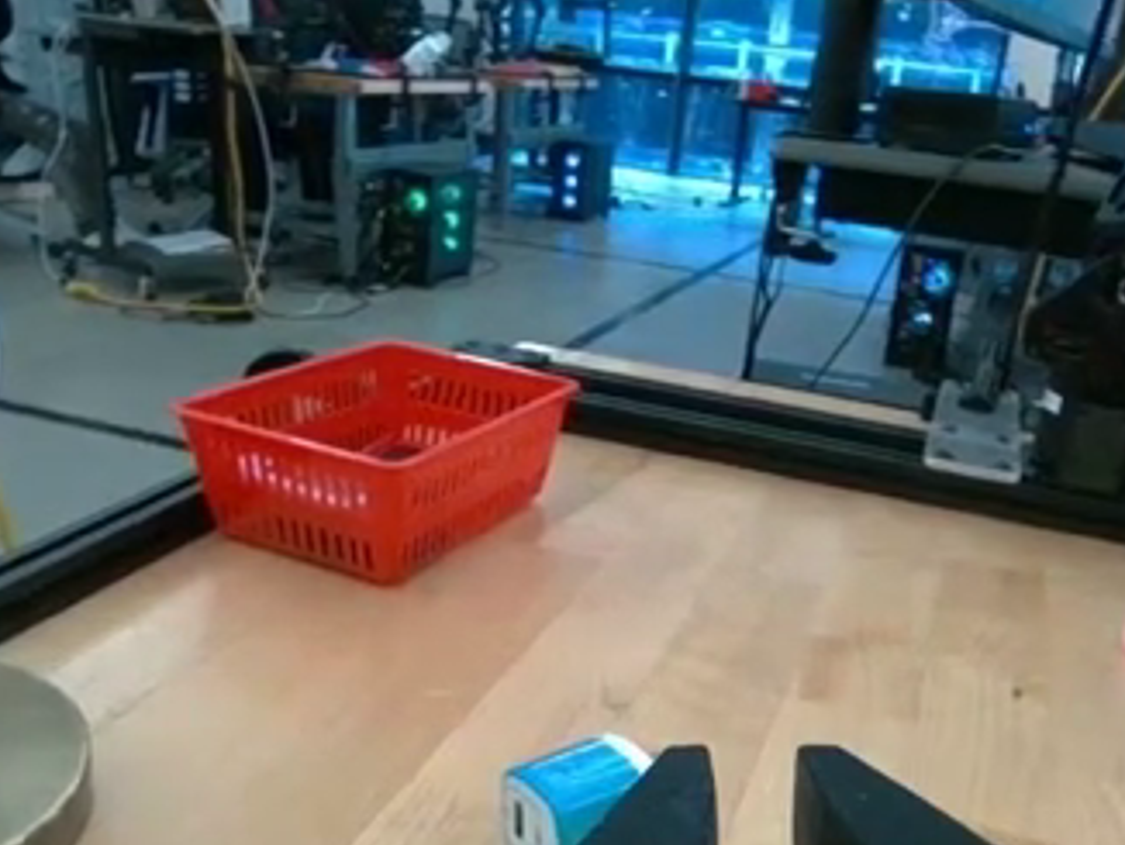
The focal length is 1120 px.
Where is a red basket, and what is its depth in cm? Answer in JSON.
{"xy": [343, 488], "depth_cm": 42.2}
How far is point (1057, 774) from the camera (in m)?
0.367
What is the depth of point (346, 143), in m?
3.879
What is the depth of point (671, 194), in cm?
448.0
